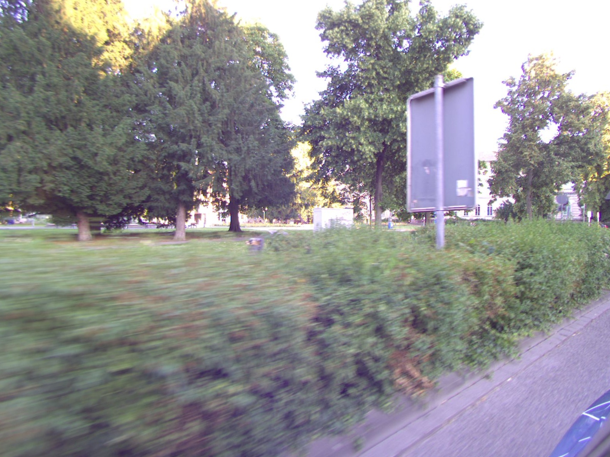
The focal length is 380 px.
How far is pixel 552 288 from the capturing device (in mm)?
5536

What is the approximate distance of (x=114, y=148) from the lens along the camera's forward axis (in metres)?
15.2

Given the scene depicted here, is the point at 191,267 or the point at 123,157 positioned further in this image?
the point at 123,157

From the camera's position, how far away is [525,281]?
4.99m

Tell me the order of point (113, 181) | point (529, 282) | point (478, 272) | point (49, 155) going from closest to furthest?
point (478, 272), point (529, 282), point (49, 155), point (113, 181)

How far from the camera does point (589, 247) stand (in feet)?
22.7

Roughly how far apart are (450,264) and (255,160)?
15.9m

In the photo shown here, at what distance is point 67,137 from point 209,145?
5.77 meters

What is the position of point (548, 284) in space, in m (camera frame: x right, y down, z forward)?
(3.41, 0.75, 5.54)

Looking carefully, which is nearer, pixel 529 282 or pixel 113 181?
pixel 529 282

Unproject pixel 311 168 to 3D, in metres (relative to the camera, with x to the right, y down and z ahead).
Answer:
(0.31, -3.19, 21.03)

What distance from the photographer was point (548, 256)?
5.22m

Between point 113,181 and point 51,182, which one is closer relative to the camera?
point 51,182

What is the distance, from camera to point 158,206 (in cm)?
2010

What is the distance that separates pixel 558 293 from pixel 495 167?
98.8 feet

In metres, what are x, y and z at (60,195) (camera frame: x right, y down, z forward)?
(-10.54, -1.34, 16.00)

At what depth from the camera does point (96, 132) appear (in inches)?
559

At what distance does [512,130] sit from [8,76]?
37855mm

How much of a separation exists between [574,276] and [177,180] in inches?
751

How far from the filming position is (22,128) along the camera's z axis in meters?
13.0

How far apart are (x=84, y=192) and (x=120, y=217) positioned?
17.8 m

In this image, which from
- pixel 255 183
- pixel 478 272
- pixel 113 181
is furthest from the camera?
pixel 255 183

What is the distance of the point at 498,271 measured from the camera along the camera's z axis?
4254mm
